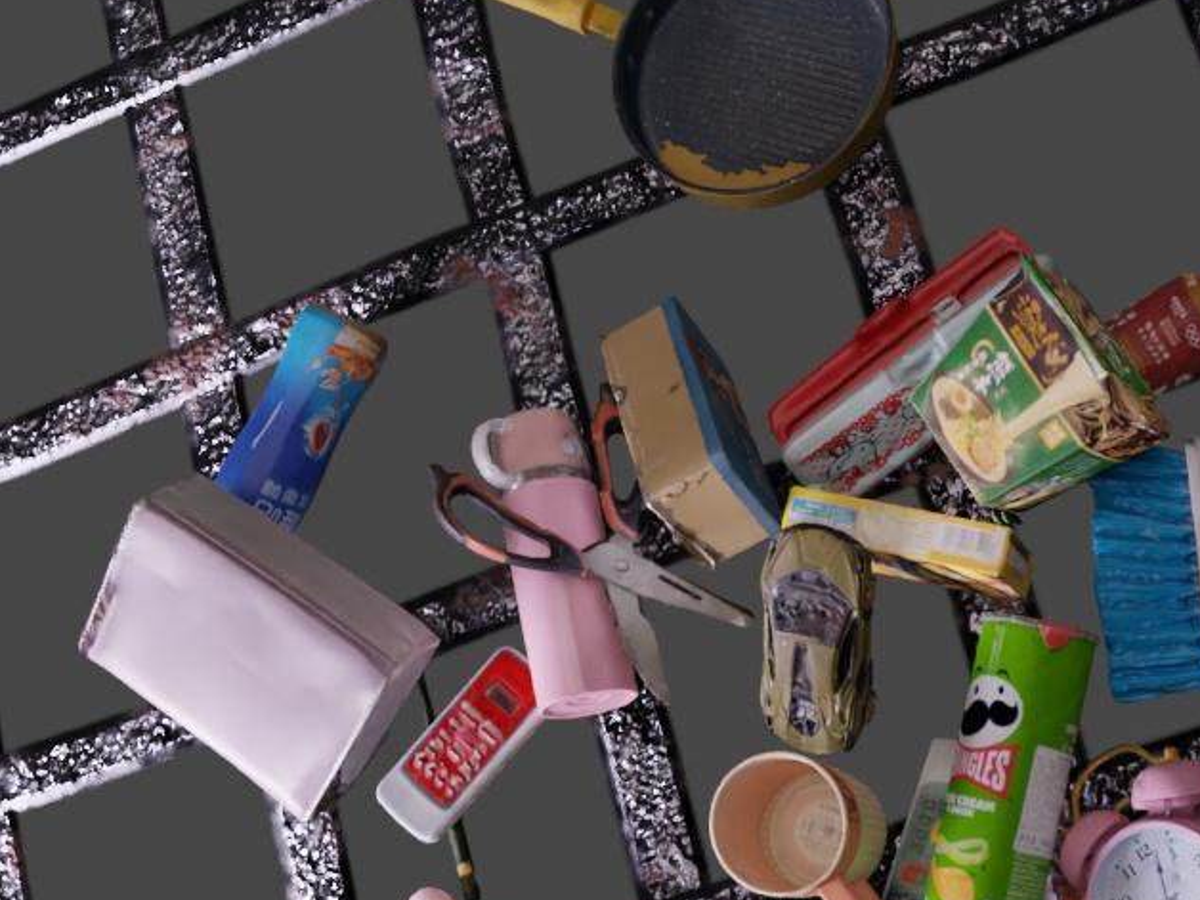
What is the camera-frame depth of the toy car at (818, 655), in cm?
106.5
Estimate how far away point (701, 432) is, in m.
1.06
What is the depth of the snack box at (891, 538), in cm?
106.8
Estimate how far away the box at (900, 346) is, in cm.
108.0
